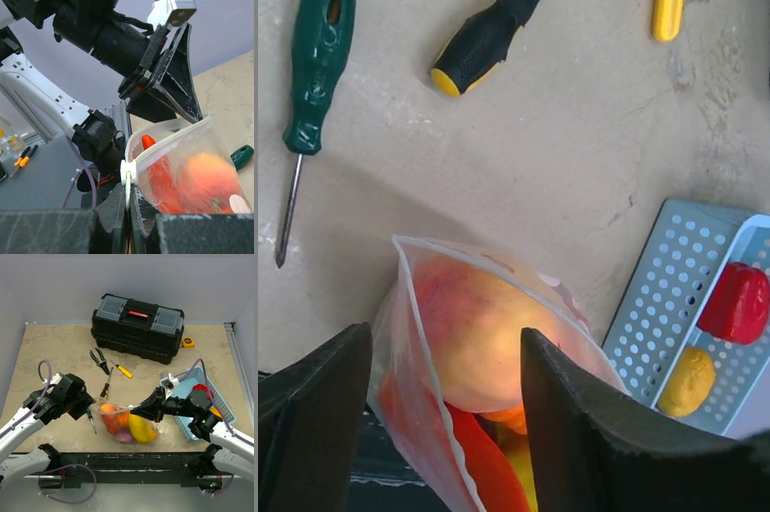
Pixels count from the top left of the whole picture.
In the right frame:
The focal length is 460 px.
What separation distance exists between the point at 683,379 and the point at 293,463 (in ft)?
1.874

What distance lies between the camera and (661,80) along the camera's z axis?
0.385 metres

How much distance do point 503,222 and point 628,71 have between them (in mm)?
150

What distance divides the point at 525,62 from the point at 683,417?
0.510 meters

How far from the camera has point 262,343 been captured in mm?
283

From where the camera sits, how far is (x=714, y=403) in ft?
2.024

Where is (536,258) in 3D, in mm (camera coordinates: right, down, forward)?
(18, 2, 394)

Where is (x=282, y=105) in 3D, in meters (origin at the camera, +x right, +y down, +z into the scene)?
(-0.122, -0.080, 0.232)

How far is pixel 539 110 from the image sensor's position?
12.96 inches

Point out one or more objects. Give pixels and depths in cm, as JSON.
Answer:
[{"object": "green screwdriver", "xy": [313, 74], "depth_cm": 21.5}]

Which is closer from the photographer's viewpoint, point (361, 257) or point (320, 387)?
point (320, 387)

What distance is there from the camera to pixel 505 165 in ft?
1.092

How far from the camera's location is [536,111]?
12.92 inches

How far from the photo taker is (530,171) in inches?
13.74

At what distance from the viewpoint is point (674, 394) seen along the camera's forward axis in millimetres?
581

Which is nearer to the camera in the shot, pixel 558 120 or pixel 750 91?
pixel 558 120

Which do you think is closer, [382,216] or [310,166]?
[310,166]

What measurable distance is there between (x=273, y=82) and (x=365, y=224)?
0.322ft
